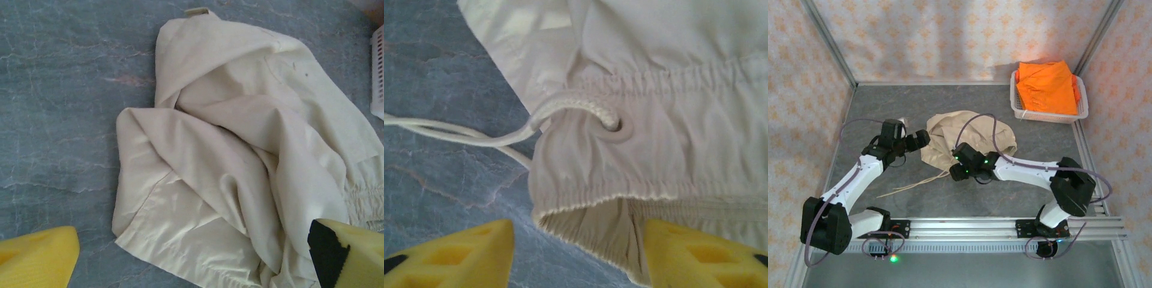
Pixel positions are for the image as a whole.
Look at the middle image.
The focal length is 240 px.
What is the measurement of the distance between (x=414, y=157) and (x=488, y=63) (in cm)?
9.6

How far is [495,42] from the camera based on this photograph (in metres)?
0.182

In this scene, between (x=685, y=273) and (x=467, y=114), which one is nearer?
(x=685, y=273)

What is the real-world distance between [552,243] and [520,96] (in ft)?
0.354

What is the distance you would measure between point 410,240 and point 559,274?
0.121 metres

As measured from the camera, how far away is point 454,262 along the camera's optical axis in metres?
0.072

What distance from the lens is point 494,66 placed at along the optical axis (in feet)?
0.592

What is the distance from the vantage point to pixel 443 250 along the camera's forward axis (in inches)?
2.75

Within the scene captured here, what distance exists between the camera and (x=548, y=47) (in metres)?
0.174

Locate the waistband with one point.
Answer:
(654,174)

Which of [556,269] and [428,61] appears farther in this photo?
[428,61]

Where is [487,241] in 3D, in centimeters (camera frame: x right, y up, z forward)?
(-2.8, -3.0, 7.1)

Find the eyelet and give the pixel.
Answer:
(615, 127)

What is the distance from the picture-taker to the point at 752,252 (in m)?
0.065

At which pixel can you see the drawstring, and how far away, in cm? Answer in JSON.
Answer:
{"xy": [444, 128], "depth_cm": 18.3}

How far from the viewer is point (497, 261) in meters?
0.075

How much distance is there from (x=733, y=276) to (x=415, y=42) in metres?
0.252

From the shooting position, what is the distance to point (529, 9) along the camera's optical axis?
0.588 ft

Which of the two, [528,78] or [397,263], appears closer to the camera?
[397,263]

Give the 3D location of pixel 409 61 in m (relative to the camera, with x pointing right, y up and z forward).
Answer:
(-0.142, 0.067, 0.195)
